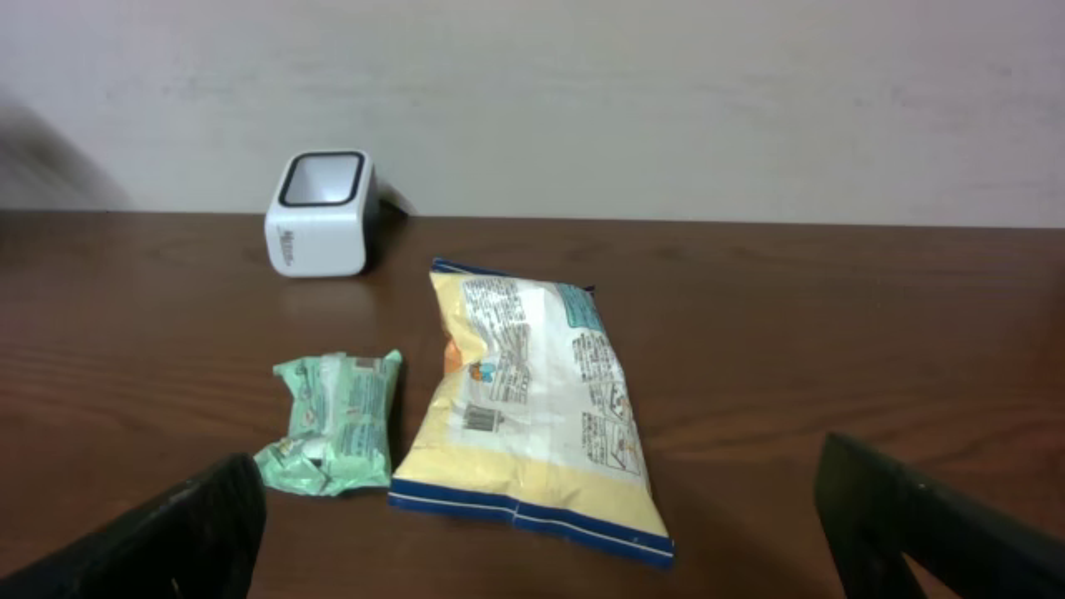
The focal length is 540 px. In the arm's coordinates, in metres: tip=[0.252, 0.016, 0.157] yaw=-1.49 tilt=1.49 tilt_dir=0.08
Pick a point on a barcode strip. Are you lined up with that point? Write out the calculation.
Barcode strip: pixel (478, 418)
Spot straight below the gripper: below the image
Error right in the image ≈ -0.026 m
Error up in the image ≈ 0.138 m
Image right, in the arm's axes = (cos(yaw), sin(yaw)) = (cos(-1.49), sin(-1.49)) = (0.081, -0.997)
Image up, in the arm's axes = (-sin(yaw), cos(yaw)) = (0.997, 0.081)
Move = error right · image right + error up · image up = -0.026 · (0.081, -0.997) + 0.138 · (0.997, 0.081) = (0.135, 0.037) m
Target = tip + move = (0.252, 0.016) + (0.135, 0.037) = (0.387, 0.053) m
Distance to move = √(0.135² + 0.037²) = 0.140 m
Lined up (within 0.02 m)? 0.140 ≥ 0.02, so no
